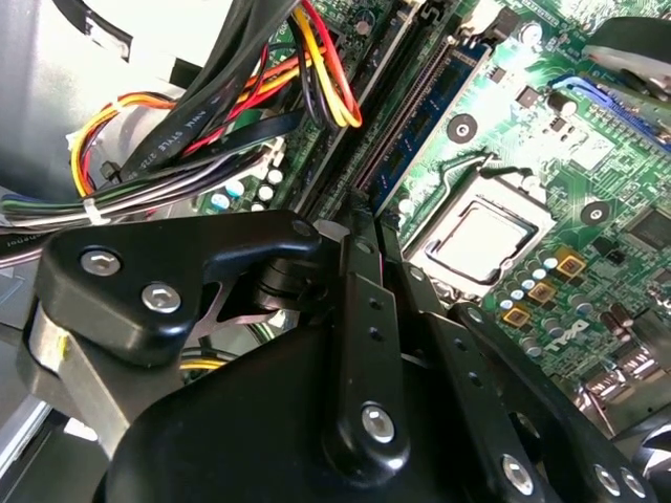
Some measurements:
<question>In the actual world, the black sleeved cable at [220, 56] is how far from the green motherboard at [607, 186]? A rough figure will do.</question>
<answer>6 inches</answer>
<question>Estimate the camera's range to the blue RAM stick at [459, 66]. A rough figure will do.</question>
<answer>6 inches</answer>
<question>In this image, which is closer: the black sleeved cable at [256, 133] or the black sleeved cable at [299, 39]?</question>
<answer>the black sleeved cable at [299, 39]</answer>
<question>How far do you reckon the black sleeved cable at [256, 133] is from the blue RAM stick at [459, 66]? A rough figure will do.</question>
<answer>3 inches</answer>
